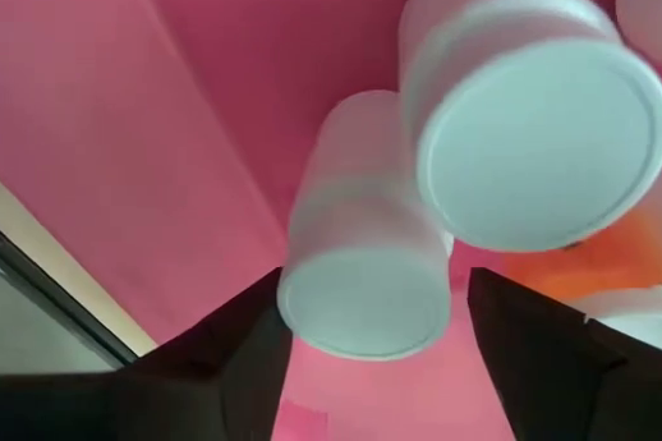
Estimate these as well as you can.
* **camera range to the white cap at (657, 315):** 84mm
* **the white cap at (657, 315) lateral offset from jaws:** Right 53mm
